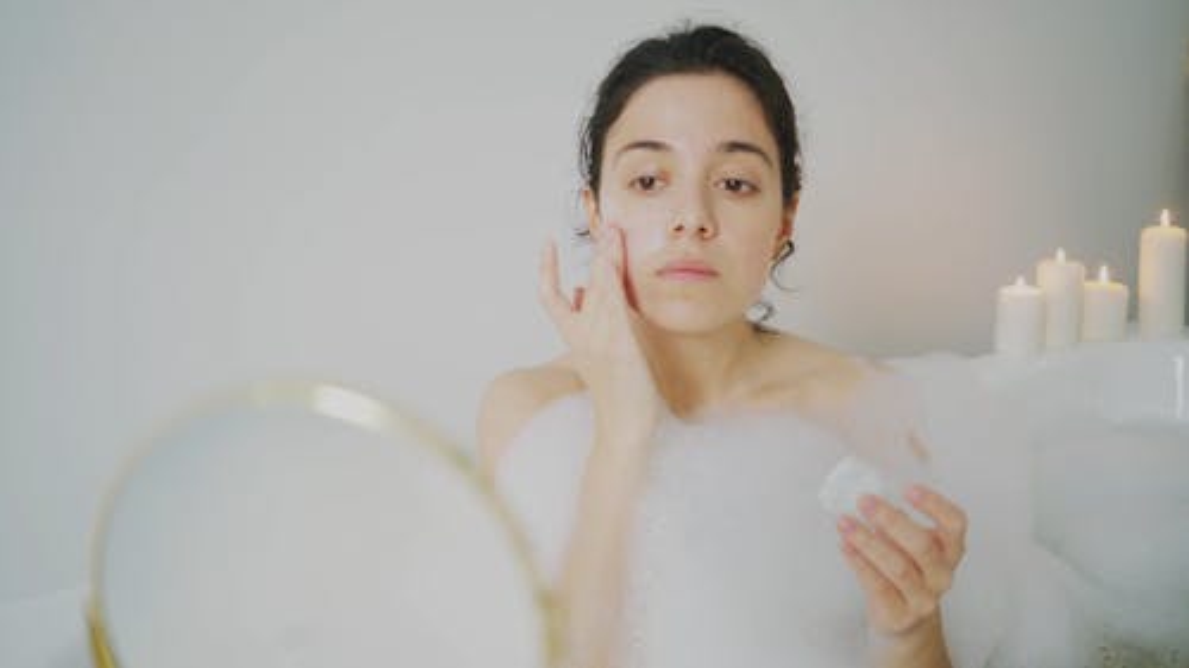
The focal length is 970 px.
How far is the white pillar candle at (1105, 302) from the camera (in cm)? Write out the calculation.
Edges: (1105, 264), (1101, 341)
Physical size ≈ 13.6 cm
Size in pixels = sqrt((1105 - 1101)^2 + (341 - 264)^2) = 77 px
Depth = focal length * physical size / size in pixels = 970 * 13.6 / 77 = 171.3 cm
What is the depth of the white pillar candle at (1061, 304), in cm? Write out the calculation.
Edges: (1060, 247), (1059, 348)
Physical size ≈ 17.4 cm
Size in pixels = sqrt((1060 - 1059)^2 + (348 - 247)^2) = 101 px
Depth = focal length * physical size / size in pixels = 970 * 17.4 / 101 = 167.1 cm
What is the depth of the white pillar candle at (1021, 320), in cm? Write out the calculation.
Edges: (1019, 275), (1017, 355)
Physical size ≈ 13.5 cm
Size in pixels = sqrt((1019 - 1017)^2 + (355 - 275)^2) = 80 px
Depth = focal length * physical size / size in pixels = 970 * 13.5 / 80 = 163.7 cm
